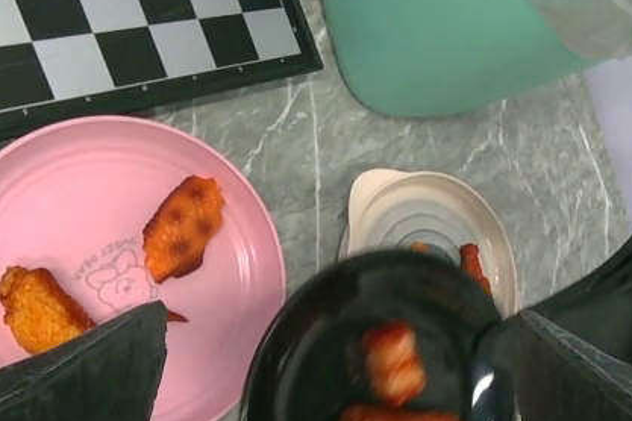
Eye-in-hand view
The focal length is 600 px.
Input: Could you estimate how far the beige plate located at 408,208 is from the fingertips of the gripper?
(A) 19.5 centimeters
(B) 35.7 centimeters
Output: (B) 35.7 centimeters
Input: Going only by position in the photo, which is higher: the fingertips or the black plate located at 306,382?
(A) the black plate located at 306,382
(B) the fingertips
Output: (B) the fingertips
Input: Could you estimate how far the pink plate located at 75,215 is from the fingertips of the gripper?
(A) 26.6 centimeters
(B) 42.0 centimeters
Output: (A) 26.6 centimeters
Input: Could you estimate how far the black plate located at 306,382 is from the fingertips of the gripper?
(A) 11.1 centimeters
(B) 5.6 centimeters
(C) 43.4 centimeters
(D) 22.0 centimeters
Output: (A) 11.1 centimeters
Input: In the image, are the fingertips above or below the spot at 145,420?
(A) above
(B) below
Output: (A) above
